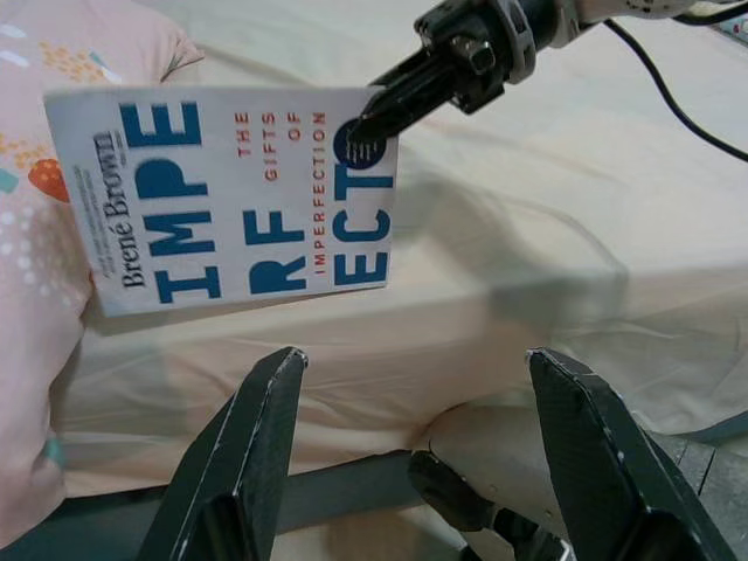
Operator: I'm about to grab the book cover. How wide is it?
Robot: 0.131m
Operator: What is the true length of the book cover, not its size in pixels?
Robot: 0.184m
